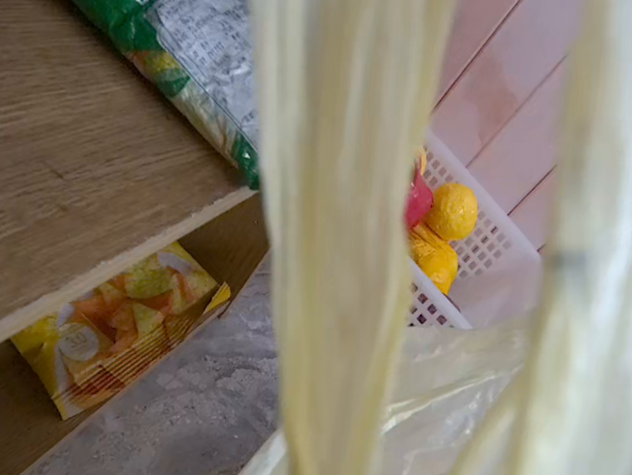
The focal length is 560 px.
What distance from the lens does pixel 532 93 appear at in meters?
0.588

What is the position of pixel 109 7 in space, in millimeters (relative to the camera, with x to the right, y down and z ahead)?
(-71, -73, 218)

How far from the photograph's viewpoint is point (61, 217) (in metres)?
0.167

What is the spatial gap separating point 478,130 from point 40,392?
1.633ft

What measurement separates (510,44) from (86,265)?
1.750 feet

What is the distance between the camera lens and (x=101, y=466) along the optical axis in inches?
11.71

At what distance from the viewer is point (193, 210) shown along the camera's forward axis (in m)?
0.201

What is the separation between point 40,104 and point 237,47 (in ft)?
0.228

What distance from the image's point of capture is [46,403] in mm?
283

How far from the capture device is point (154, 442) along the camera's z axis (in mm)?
322

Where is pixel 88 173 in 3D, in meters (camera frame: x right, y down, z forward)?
(-0.070, -0.017, 0.185)

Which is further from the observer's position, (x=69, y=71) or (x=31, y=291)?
(x=69, y=71)

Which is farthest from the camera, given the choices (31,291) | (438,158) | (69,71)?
(438,158)

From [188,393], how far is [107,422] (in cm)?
5.5

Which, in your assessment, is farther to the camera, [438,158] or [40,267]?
[438,158]

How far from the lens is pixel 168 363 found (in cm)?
36.5

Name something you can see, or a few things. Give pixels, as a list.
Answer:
- twisted strip (339, 169)

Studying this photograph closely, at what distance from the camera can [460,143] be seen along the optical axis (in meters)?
0.635
